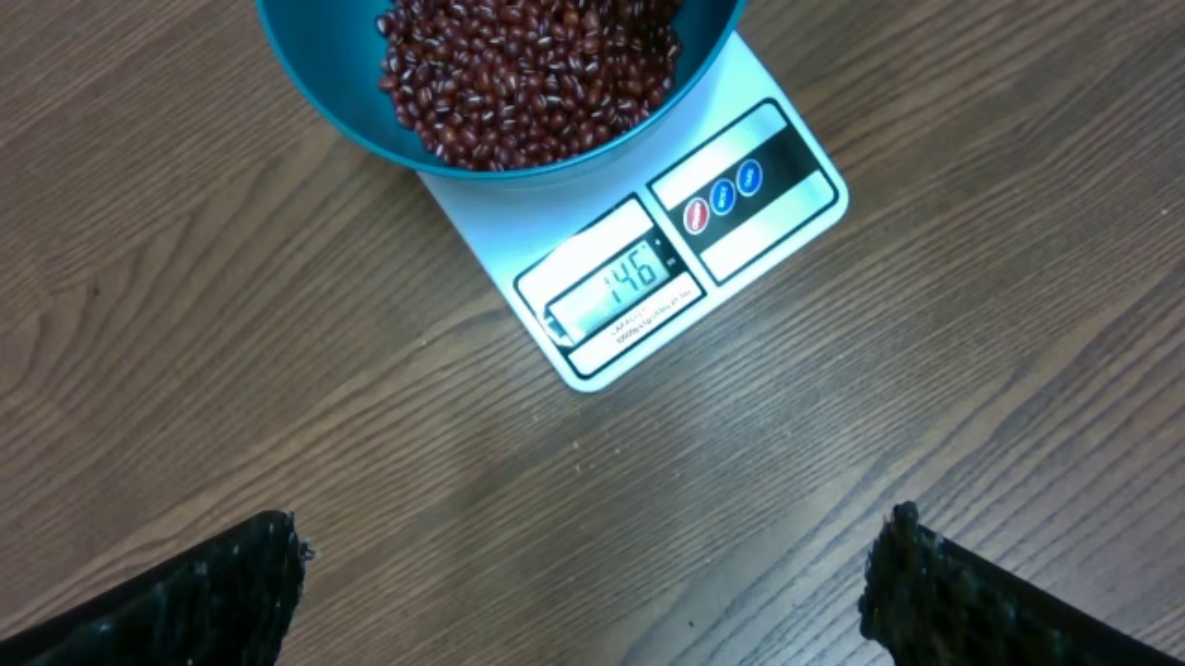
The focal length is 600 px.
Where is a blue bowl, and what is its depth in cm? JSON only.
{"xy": [326, 43], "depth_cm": 22.4}
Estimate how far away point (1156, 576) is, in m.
0.26
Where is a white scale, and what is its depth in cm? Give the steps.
Location: (619, 248)
Endpoints: (501, 290), (782, 94)
Apparent size = sqrt((782 - 501)**2 + (290 - 94)**2) = 343 px
Real size ~ 15.2 cm
Depth = focal length * real size / apparent size = 600 * 15.2 / 343 = 26.6 cm
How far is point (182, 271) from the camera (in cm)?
30.0
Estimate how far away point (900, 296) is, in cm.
27.6
